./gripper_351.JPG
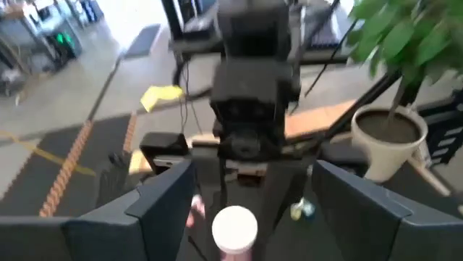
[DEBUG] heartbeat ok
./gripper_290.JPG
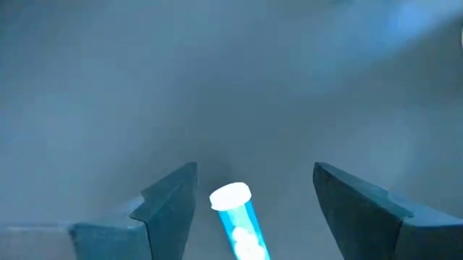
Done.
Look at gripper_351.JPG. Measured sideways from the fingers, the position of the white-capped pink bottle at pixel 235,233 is 0.9 cm to the left.
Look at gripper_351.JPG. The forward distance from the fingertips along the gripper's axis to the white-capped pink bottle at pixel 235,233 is 0.6 cm.
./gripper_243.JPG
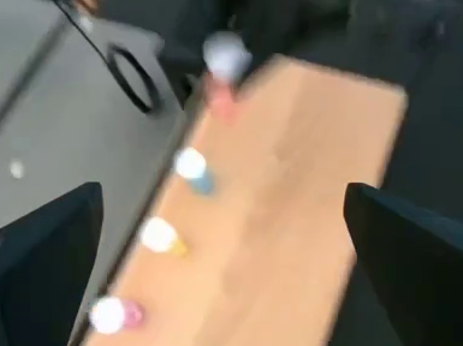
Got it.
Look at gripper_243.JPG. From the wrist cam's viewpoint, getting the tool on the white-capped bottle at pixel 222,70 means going up.
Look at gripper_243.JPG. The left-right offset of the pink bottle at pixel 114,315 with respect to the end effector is 7.0 cm to the left.
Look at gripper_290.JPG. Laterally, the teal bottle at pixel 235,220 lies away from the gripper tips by 0.9 cm to the left.
